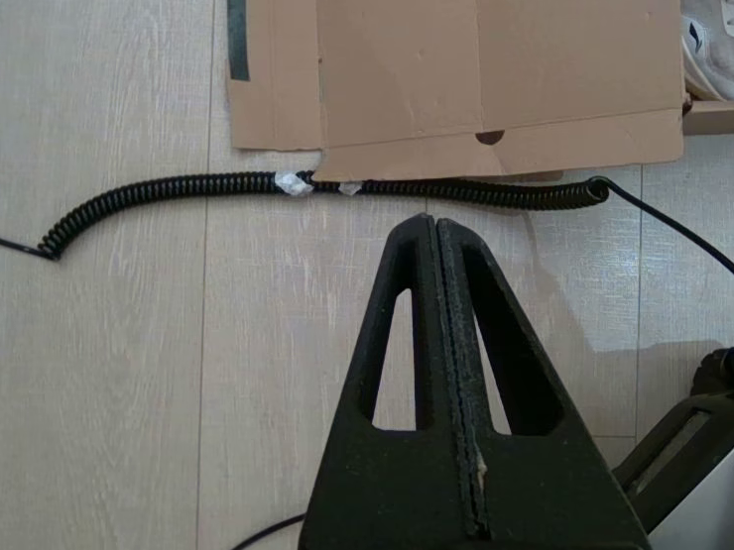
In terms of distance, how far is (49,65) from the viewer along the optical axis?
2.015ft

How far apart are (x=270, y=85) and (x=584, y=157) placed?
297 mm

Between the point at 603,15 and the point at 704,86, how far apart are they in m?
0.137

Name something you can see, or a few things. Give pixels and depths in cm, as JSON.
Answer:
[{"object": "lid", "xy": [477, 19], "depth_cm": 56.1}]

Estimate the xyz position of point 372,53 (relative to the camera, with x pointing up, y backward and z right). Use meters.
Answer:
(0.207, -0.595, 0.005)

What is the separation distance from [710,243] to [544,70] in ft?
0.793

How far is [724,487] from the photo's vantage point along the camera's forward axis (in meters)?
0.387

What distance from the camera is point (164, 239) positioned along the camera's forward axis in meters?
0.616

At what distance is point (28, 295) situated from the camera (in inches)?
24.35

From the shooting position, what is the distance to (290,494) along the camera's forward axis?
617 millimetres

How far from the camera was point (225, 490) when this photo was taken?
24.36 inches

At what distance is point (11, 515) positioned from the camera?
62.4cm

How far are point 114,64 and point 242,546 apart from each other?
1.562 feet

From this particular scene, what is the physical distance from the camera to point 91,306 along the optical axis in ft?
2.027

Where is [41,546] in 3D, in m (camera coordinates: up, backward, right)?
(-0.261, -0.624, -0.313)
